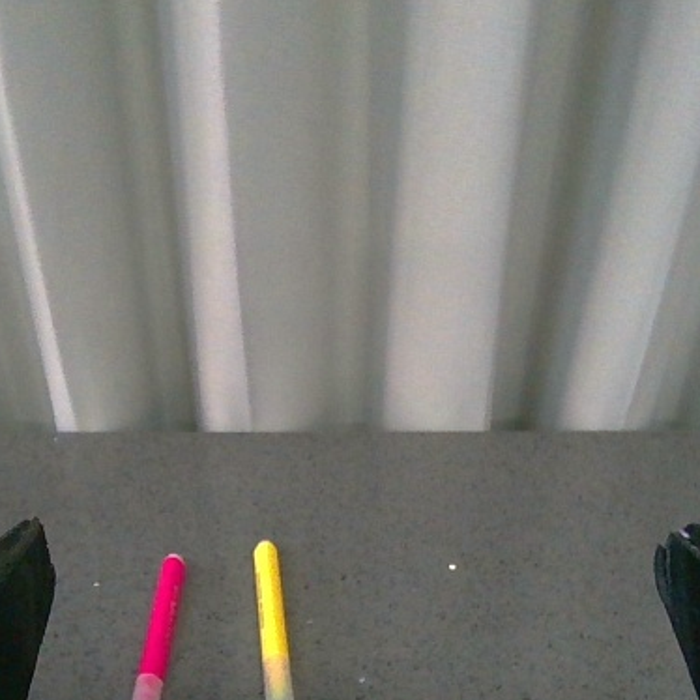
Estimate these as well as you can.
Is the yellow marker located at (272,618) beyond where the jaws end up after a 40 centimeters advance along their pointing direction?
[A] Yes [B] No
B
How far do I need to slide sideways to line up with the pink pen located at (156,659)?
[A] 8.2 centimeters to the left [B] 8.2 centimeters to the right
A
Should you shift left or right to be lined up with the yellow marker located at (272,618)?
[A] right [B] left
B
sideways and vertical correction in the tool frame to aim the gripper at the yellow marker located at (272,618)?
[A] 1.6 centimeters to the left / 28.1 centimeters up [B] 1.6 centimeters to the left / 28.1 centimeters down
B
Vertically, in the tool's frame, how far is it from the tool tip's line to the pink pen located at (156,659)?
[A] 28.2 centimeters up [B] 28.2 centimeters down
B
